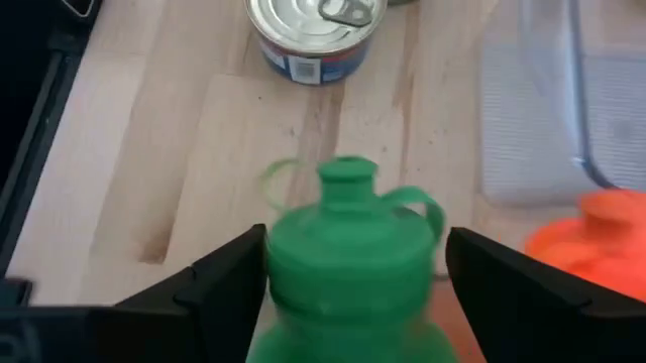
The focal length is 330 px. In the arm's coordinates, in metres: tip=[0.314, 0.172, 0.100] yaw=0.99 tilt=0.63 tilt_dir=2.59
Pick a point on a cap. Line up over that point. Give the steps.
Cap: pixel (348, 173)
Spot straight below the gripper: (356, 239)
Error right in the image ~ -0.003 m
Error up in the image ~ 0.015 m
Image right, in the arm's axes = (cos(yaw), sin(yaw)) = (cos(0.99), sin(0.99)) = (0.549, 0.836)
Image up, in the arm's axes = (-sin(yaw), cos(yaw)) = (-0.836, 0.549)
Move = error right * image right + error up * image up = -0.003 * (0.549, 0.836) + 0.015 * (-0.836, 0.549) = (-0.014, 0.006) m
Goal = tip + move = (0.314, 0.172) + (-0.014, 0.006) = (0.300, 0.178) m
Length of the move = sqrt((-0.014)**2 + 0.006**2) = 0.015 m
Lined up already (within 0.02 m)? 0.015 < 0.02, so yes
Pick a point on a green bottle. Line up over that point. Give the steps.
Green bottle: pixel (348, 251)
Spot straight below the gripper: (356, 239)
Error right in the image ~ -0.003 m
Error up in the image ~ -0.006 m
Image right, in the arm's axes = (cos(yaw), sin(yaw)) = (cos(0.99), sin(0.99)) = (0.549, 0.836)
Image up, in the arm's axes = (-sin(yaw), cos(yaw)) = (-0.836, 0.549)
Move = error right * image right + error up * image up = -0.003 * (0.549, 0.836) + (-0.006) * (-0.836, 0.549) = (0.003, -0.006) m
Goal = tip + move = (0.314, 0.172) + (0.003, -0.006) = (0.317, 0.166) m
Length of the move = sqrt(0.003**2 + (-0.006)**2) = 0.007 m
Lined up already (within 0.02 m)? 0.007 < 0.02, so yes
